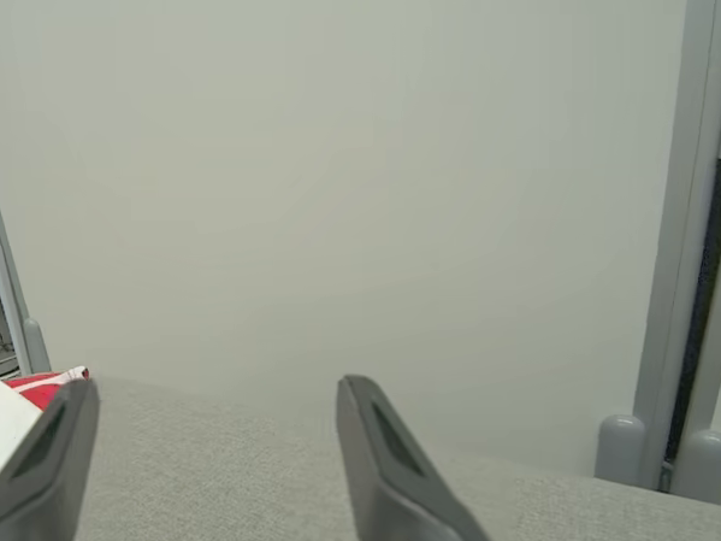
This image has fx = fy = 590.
In this image, the depth of the spot at (433, 225) is roughly 0.658 meters.
When the spot at (633, 13) and the spot at (309, 189) are compared by distance to the camera, the closer is the spot at (633, 13).
From where the picture was taken, the spot at (170, 223) is about 0.798 meters away.
Measured from the camera, the spot at (126, 165) is 0.799 meters away.
